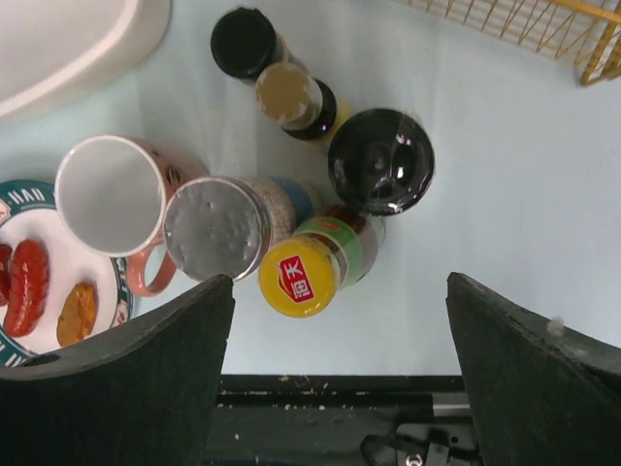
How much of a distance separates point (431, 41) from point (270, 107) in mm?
188

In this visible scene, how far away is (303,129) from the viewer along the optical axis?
0.23 meters

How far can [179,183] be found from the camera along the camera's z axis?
0.30 meters

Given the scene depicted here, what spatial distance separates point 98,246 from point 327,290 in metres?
0.20

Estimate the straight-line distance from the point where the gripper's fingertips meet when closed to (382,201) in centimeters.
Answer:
9.7

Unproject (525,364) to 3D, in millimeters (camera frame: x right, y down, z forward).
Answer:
(45, 28, 84)

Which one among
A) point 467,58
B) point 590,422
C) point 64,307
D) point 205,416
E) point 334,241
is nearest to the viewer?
point 590,422

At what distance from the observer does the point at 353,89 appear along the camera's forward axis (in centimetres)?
34.0

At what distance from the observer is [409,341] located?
14.03 inches

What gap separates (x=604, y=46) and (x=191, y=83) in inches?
12.99

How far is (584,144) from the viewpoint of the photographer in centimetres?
30.5

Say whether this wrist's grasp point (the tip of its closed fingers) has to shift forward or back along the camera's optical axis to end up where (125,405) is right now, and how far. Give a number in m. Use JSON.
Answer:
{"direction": "back", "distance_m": 0.071}

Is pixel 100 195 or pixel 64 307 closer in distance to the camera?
pixel 100 195

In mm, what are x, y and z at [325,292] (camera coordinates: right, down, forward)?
(6, 24, 169)

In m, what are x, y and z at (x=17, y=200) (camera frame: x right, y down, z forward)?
(-0.273, -0.030, 0.408)

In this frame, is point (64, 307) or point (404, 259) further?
point (64, 307)

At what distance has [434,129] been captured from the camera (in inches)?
12.98

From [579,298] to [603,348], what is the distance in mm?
289

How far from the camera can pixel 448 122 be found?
1.071 ft

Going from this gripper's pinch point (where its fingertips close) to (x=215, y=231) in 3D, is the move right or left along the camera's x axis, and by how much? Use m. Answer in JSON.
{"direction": "left", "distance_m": 0.059}

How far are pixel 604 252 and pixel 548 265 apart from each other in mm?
42

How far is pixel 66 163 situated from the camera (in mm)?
291

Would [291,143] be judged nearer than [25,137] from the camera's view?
Yes

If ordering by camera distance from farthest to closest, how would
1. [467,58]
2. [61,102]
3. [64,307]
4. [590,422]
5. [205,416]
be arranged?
[64,307], [61,102], [467,58], [205,416], [590,422]

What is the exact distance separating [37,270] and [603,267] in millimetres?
493

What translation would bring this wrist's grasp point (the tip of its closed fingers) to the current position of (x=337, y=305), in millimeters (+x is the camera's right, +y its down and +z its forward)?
(13, 46, 218)

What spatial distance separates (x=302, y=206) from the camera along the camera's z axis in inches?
11.35
